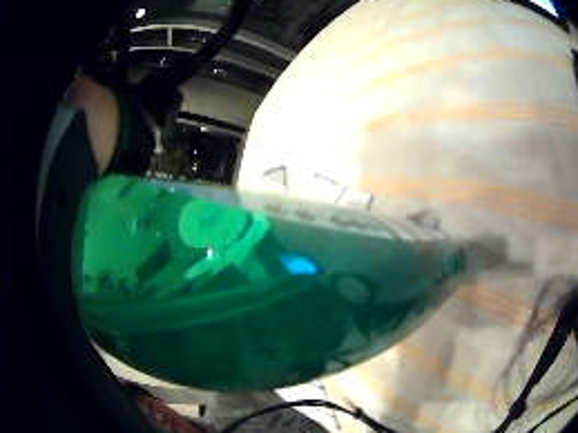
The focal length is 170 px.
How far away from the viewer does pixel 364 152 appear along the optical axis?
0.523 ft

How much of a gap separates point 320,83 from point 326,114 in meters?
0.103

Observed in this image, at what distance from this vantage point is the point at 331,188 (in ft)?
0.653

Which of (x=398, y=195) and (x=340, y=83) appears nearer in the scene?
(x=398, y=195)

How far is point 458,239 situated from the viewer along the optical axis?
7.7 cm

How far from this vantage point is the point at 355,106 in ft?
0.578

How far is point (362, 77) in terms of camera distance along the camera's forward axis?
0.166m

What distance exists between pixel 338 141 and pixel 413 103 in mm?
106

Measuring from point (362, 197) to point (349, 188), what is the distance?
0.022m

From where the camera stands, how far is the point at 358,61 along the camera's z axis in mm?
174

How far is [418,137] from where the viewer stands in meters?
0.106

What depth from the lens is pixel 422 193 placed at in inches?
4.07

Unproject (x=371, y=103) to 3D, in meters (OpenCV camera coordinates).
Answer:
(0.092, -0.129, 0.153)

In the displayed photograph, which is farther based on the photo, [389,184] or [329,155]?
[329,155]

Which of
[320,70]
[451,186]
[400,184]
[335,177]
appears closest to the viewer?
[451,186]

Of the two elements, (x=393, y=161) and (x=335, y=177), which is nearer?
(x=393, y=161)

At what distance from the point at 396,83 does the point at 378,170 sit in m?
0.103

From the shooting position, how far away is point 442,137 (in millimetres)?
87

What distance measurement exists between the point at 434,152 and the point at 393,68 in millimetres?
123

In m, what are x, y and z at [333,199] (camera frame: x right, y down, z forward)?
(0.052, -0.019, 0.192)

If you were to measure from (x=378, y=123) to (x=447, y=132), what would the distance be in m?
0.075

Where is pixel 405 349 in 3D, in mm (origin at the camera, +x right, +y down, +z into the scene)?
(89, 109, 92)

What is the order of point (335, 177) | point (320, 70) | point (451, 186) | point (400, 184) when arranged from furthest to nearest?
point (320, 70), point (335, 177), point (400, 184), point (451, 186)
